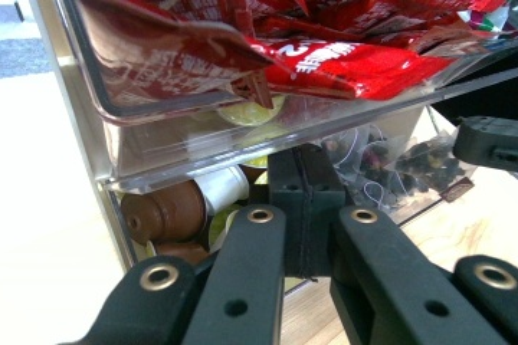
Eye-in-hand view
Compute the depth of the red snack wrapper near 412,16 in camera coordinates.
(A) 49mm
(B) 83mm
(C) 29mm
B
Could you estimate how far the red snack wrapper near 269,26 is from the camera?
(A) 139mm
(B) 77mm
B
